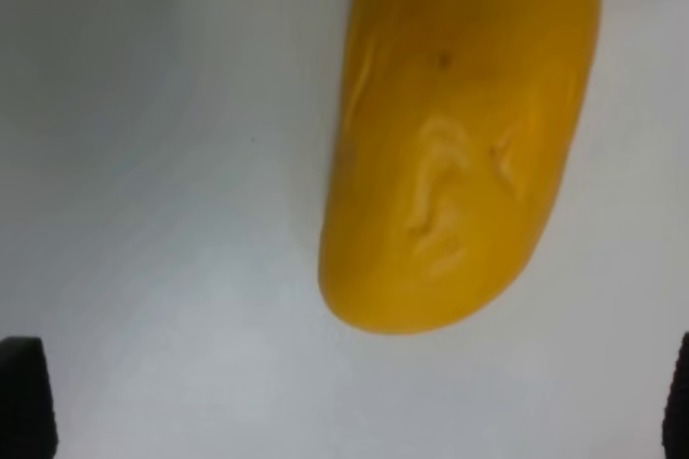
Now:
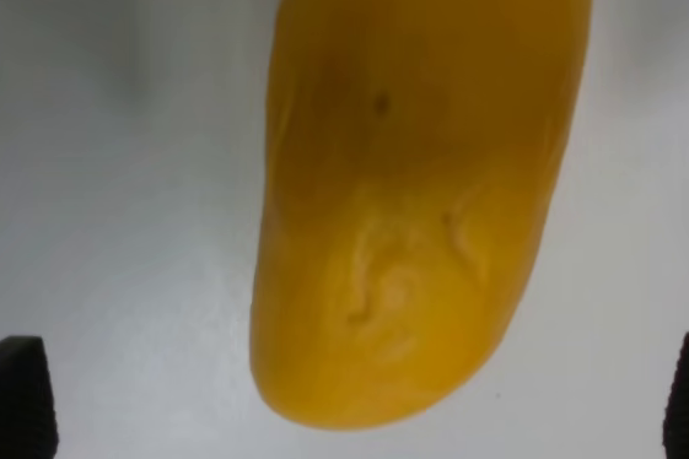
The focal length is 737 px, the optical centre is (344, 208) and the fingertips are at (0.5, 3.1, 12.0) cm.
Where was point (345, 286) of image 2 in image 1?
[409, 205]
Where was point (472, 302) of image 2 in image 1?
[512, 220]
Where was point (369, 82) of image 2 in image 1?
[436, 38]
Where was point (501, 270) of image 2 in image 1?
[536, 196]
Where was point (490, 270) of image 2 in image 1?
[526, 194]
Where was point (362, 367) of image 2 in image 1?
[423, 271]
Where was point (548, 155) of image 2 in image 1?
[572, 104]
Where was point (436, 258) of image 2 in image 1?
[484, 182]
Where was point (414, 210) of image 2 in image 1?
[467, 144]
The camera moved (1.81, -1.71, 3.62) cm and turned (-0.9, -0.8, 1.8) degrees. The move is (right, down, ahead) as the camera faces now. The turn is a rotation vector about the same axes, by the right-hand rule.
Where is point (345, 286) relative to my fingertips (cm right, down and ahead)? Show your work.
Same point in image 1: (409, 205)
Lens distortion: small
With the camera's turn undone = (409, 205) rotated by (0.9, 0.8, -1.8) degrees = (419, 191)
Parallax in y = 191 - 286 = -95 px
Pixels from centre = 191 - 208 = -17 px
Depth = (focal length · move down - pixels from centre · move ahead) / parallax = (737 · (-1.71) - (-17) · 3.62) / (-95) = (-1260.27 - (-61.54)) / (-95) = -1198.73 / (-95) = 12.6 cm
Right of the camera = (x - centre x) · depth / focal length = (345 - 344) · 12.6 / 737 = 0.0 cm
Down from the camera = (y - centre y) · depth / focal length = (286 - 208) · 12.6 / 737 = 1.3 cm
Offset = (right, down, depth) - fingertips = (0.0, 1.3, 12.6) - (0.5, 3.1, 12.0) = (-0.5, -1.8, 0.6) cm
Between the fingers? maybe
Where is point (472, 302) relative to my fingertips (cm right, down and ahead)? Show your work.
Same point in image 1: (512, 220)
Lens distortion: small
With the camera's turn undone = (512, 220) rotated by (0.9, 0.8, -1.8) degrees = (523, 203)
Parallax in y = 203 - 302 = -99 px
Pixels from centre = 203 - 208 = -5 px
Depth = (focal length · move down - pixels from centre · move ahead) / parallax = (737 · (-1.71) - (-5) · 3.62) / (-99) = (-1260.27 - (-18.1)) / (-99) = -1242.17 / (-99) = 12.5 cm
Right of the camera = (x - centre x) · depth / focal length = (472 - 344) · 12.5 / 737 = 2.2 cm
Down from the camera = (y - centre y) · depth / focal length = (302 - 208) · 12.5 / 737 = 1.6 cm
Offset = (right, down, depth) - fingertips = (2.2, 1.6, 12.5) - (0.5, 3.1, 12.0) = (1.7, -1.5, 0.5) cm
Between the fingers? maybe
